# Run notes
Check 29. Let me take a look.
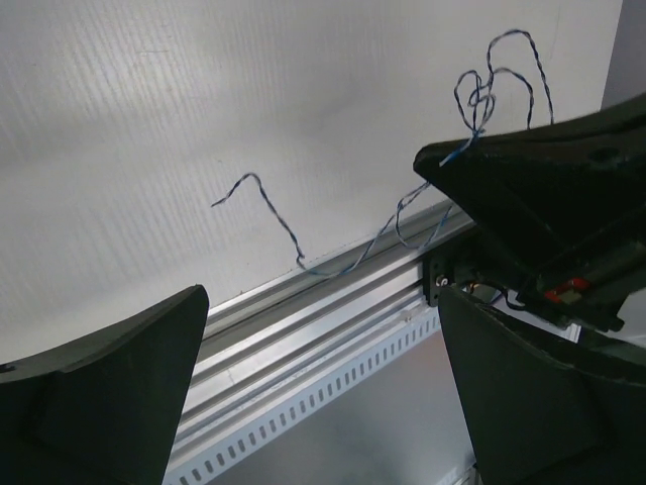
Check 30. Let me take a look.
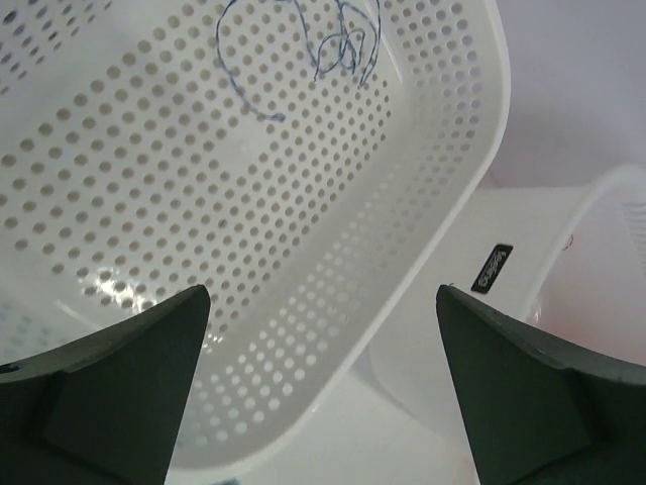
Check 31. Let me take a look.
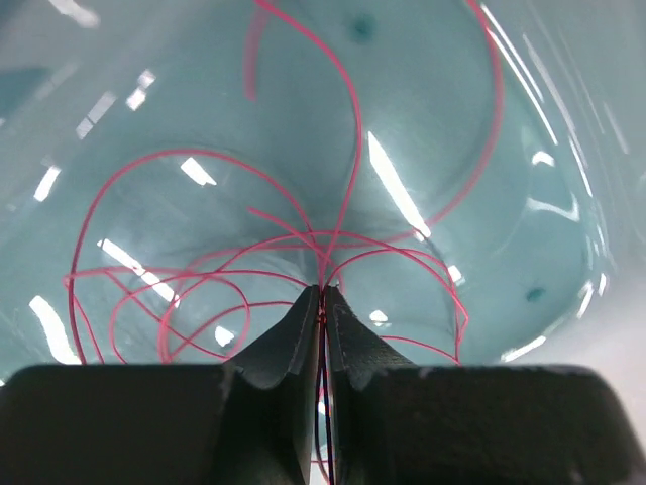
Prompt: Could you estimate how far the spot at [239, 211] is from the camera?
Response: 14.0cm.

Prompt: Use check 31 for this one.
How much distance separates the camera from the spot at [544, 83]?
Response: 11.7cm.

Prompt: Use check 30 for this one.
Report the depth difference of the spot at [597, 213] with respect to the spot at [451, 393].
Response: 9.3cm.

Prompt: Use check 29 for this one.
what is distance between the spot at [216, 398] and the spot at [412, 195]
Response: 25.4cm.

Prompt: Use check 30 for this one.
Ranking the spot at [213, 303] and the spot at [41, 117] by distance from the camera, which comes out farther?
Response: The spot at [213, 303].

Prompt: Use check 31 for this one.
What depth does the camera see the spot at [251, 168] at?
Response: 13.1cm.

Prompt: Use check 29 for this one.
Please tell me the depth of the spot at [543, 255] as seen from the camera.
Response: 19.7cm.

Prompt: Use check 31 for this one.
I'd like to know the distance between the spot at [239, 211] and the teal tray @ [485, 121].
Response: 8.7cm.

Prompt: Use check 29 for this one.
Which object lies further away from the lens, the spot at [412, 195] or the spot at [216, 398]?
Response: The spot at [412, 195].

